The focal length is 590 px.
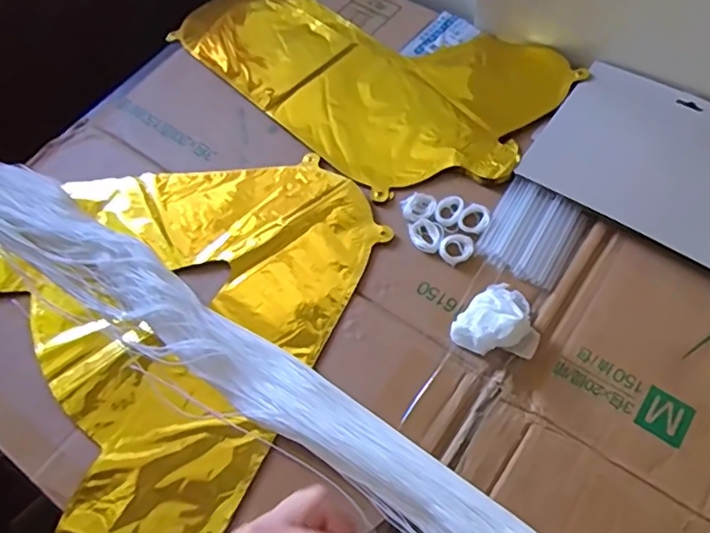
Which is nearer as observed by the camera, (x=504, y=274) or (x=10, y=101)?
(x=504, y=274)

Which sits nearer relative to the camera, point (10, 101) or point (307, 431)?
point (307, 431)

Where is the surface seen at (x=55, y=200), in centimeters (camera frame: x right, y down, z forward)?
(-26.0, -5.7, 53.3)

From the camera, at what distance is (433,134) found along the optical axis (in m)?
0.549

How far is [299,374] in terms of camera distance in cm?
44.2

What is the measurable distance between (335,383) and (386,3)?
1.467ft

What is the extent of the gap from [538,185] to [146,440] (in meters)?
0.377

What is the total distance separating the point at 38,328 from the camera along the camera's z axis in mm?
502

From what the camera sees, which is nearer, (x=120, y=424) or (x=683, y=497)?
(x=683, y=497)

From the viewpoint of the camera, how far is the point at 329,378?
0.453 m

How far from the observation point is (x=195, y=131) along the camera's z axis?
0.593 meters

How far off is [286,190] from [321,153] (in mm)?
51

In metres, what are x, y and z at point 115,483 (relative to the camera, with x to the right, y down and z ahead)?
(-0.171, 0.155, 0.436)

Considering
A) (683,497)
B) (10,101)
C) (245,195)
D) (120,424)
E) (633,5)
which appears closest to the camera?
(683,497)

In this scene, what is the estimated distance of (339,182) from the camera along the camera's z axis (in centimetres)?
53.1

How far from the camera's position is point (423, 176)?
0.529m

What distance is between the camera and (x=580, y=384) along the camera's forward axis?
16.73 inches

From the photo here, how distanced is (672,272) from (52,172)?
0.568 meters

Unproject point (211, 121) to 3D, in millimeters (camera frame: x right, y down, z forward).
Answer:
(-142, -143, 595)

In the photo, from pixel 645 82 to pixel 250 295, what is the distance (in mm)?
413

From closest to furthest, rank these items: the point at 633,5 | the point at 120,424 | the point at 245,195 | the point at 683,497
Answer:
the point at 683,497
the point at 120,424
the point at 245,195
the point at 633,5

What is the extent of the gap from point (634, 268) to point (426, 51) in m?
0.311

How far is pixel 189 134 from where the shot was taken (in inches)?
23.29
